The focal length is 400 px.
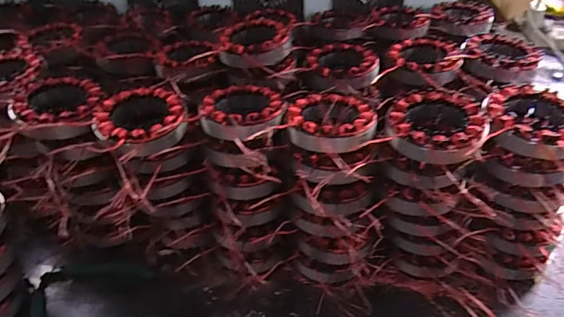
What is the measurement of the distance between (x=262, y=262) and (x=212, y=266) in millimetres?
57

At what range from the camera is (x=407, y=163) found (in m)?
0.371

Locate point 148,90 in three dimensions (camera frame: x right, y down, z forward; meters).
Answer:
(-0.142, -0.072, 0.425)

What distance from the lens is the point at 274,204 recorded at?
1.427 ft

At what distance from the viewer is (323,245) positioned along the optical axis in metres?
0.420

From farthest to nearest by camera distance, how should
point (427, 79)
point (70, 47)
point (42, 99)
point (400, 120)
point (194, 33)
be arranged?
point (194, 33), point (70, 47), point (427, 79), point (42, 99), point (400, 120)

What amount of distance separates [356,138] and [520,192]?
17.5 cm

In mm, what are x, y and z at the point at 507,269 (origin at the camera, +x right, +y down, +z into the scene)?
(244, 120, 433)

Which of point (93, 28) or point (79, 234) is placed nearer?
point (79, 234)

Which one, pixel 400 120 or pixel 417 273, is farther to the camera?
pixel 417 273

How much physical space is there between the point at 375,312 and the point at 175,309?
214 millimetres

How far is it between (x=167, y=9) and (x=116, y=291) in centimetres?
43.6

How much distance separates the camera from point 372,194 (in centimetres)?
40.1

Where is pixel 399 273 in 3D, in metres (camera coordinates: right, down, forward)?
(0.134, 0.132, 0.458)

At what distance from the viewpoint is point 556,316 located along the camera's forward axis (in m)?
0.412

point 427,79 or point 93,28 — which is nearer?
point 427,79

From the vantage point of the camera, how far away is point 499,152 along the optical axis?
1.227 feet

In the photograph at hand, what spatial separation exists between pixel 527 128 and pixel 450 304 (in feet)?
0.657

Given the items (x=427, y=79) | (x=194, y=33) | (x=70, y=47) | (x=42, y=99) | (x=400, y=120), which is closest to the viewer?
(x=400, y=120)

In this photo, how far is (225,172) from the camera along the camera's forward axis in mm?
408

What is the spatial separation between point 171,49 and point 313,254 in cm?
31.3

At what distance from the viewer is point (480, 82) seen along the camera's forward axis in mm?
439

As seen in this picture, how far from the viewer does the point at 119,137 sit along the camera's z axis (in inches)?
14.37
